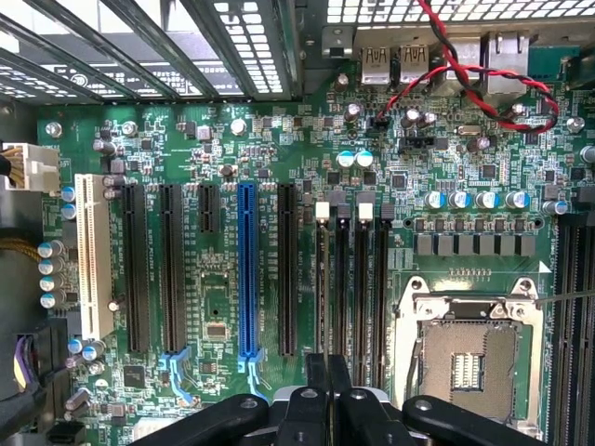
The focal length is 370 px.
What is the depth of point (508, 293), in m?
0.192
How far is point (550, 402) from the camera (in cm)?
19.5
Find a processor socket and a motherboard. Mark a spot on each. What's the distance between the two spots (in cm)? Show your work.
Processor socket: pixel (470, 358), depth ≈ 19.5 cm
Motherboard: pixel (213, 185), depth ≈ 18.6 cm
Offset in the image plane ≈ 16.4 cm
Depth offset = 19.5 − 18.6 = 0.9 cm
Straight-line distance = √(offset in the image plane² + depth offset²) = √(16.4² + 0.9²) = 16.4 cm
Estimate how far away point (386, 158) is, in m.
0.190
